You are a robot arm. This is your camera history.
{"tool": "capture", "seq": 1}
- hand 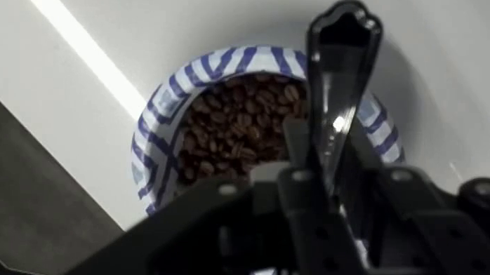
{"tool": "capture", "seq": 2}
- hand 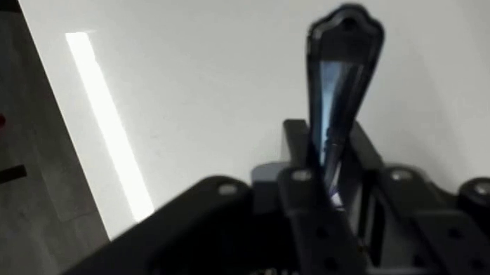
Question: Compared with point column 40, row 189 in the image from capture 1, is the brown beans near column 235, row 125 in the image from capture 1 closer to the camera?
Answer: yes

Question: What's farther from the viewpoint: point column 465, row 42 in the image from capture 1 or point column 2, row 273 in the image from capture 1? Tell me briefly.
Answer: Point column 2, row 273 in the image from capture 1.

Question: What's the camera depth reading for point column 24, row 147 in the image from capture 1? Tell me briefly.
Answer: Somewhere near 54in.

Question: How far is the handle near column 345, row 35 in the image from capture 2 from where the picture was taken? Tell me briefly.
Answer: Somewhere near 6in.

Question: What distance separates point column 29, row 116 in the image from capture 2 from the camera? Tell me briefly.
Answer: The depth is 52in.

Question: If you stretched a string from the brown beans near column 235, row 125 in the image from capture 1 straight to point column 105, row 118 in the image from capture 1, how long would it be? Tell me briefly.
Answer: About 3in, straight-line.

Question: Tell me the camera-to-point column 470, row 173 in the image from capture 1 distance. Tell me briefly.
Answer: I'd estimate 12in.

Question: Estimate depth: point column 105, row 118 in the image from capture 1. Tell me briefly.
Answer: 13in, roughly.

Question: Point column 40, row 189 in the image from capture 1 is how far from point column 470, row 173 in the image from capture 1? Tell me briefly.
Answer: Around 53in, point to point.

